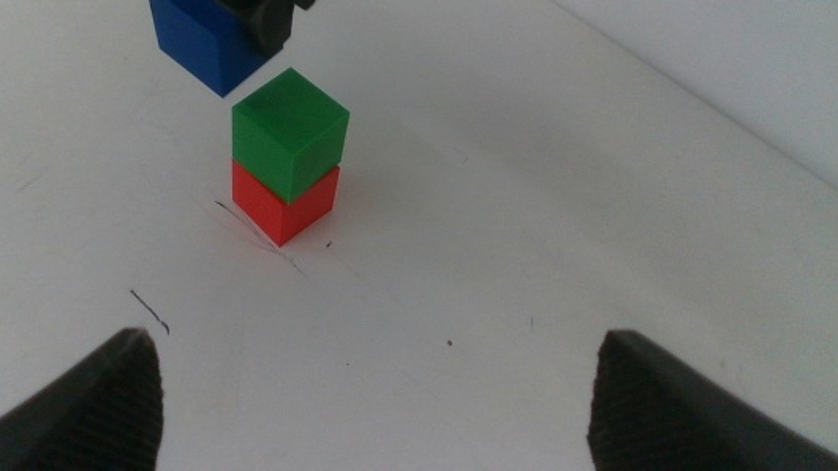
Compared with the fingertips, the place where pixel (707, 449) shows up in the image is lower.
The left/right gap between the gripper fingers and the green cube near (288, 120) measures 0.04 m to the left.
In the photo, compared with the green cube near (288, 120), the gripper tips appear lower.
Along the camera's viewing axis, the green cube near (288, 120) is 0.41 m out.
